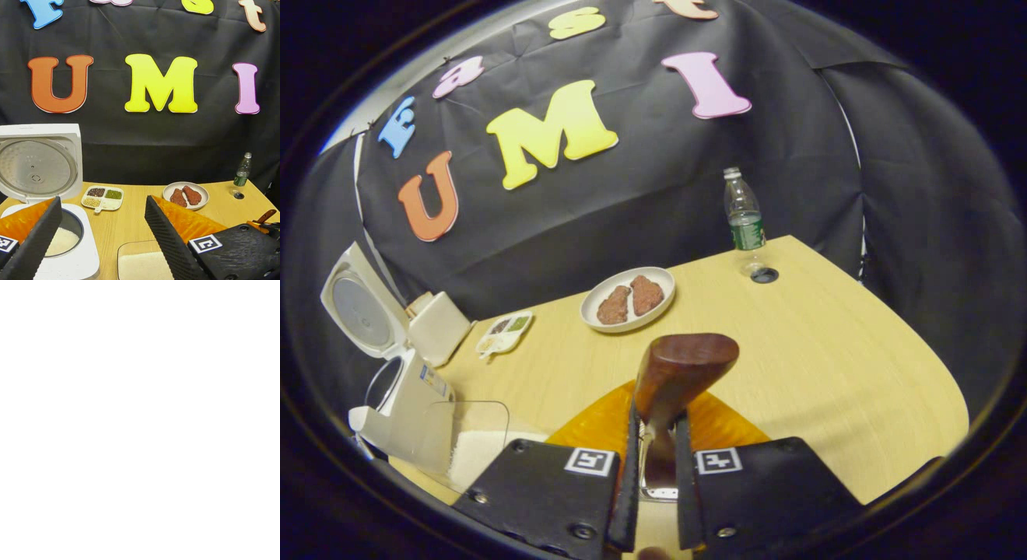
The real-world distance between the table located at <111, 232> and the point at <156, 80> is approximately 0.68 meters.
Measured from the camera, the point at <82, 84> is 0.71 meters away.
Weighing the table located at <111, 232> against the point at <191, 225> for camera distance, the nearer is the point at <191, 225>.
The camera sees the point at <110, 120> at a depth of 0.77 meters.
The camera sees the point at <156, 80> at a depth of 0.74 meters.
